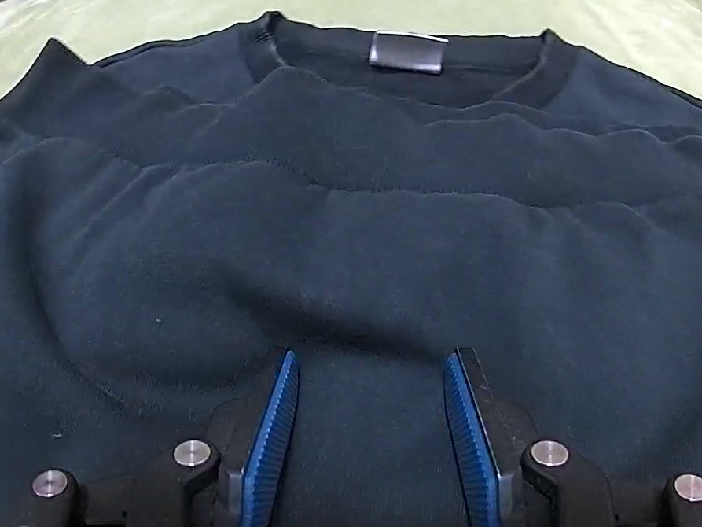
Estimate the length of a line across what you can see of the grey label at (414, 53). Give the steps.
Actual size ≈ 3.9 cm
Endpoints: (370, 49), (443, 57)
Size in the image = sqrt((443 - 370)^2 + (57 - 49)^2) = 73 px
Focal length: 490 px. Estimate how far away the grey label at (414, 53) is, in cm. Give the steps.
Depth = focal length * actual size / size in the image = 490 * 3.9 / 73 = 26.2 cm
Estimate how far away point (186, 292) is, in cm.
12.2
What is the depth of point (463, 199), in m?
0.140
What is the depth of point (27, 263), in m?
0.131
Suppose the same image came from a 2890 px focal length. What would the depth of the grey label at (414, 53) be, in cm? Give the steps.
Depth = focal length * actual size / size in the image = 2890 * 3.9 / 73 = 154.4 cm
